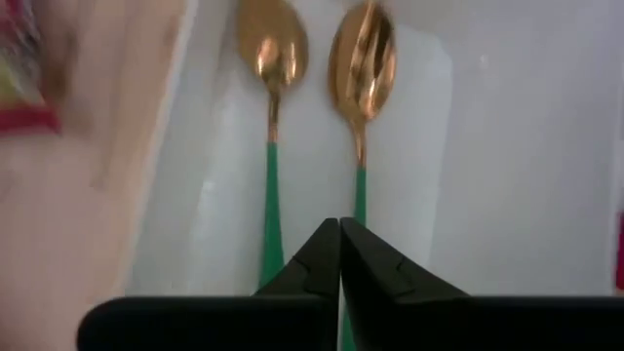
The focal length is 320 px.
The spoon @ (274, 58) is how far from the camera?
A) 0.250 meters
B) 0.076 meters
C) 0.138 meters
C) 0.138 meters
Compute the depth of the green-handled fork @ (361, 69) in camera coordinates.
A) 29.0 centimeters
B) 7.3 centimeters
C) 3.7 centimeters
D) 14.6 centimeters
D) 14.6 centimeters
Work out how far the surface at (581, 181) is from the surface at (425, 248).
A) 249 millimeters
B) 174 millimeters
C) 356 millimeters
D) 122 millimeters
D) 122 millimeters
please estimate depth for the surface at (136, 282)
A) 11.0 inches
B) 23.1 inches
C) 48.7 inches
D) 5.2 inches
D) 5.2 inches
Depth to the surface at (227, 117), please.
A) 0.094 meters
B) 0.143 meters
B) 0.143 meters
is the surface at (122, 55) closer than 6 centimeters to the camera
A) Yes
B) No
B) No
